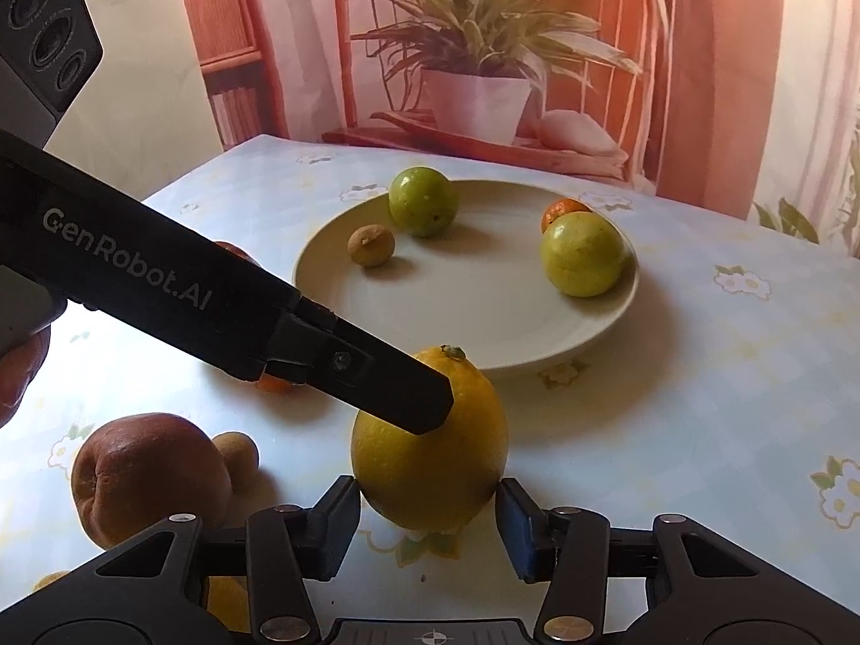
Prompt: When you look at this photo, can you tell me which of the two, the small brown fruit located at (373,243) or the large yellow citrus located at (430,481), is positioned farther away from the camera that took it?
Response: The small brown fruit

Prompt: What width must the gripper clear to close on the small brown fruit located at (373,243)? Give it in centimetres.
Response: Approximately 2.9 cm

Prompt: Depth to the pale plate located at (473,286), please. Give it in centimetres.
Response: Approximately 27.7 cm

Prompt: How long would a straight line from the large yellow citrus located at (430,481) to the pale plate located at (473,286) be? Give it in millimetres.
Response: Approximately 169 mm

